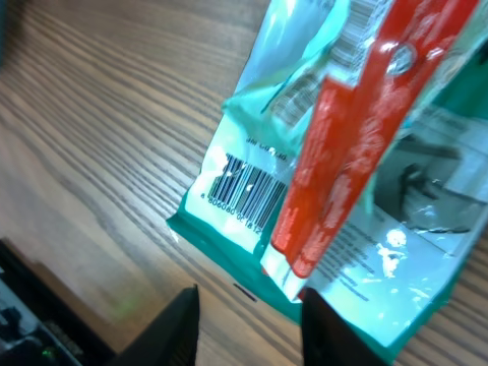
Query: If the camera image is displayed rotated a half-turn, which side, right or left, would the red strip at (x=364, y=132) be on relative to the barcode at (x=245, y=193)?
Result: left
Query: If the barcode at (x=245, y=193) should be pushed away from the red strip at (x=364, y=132), do the fingers go on its right or left side in the camera image?
Result: right
Query: Moving the barcode at (x=245, y=193) and the red strip at (x=364, y=132) only sideways so that one eclipses the other as seen from the camera, which does the eclipsing, the barcode at (x=245, y=193) or the red strip at (x=364, y=132)?
Result: the red strip
